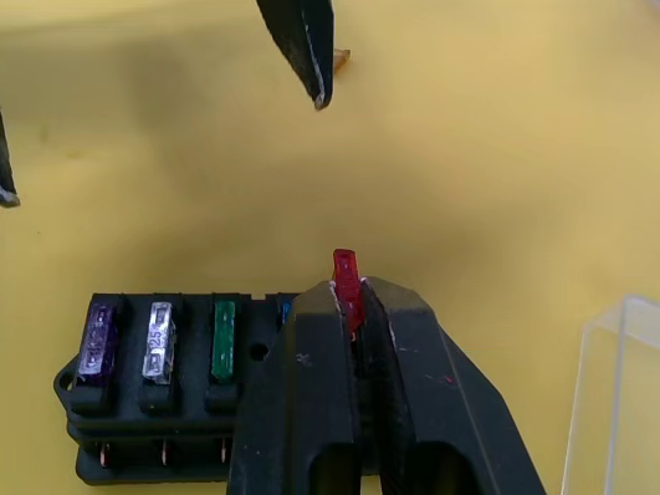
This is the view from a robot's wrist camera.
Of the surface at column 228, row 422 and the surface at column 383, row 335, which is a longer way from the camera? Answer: the surface at column 228, row 422
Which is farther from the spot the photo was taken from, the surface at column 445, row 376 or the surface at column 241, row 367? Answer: the surface at column 241, row 367
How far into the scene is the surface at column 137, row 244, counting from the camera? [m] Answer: 0.161 m
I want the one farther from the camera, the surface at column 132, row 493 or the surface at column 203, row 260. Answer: the surface at column 203, row 260
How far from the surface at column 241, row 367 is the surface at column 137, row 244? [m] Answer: 0.069 m
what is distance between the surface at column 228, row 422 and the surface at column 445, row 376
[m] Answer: 0.063 m
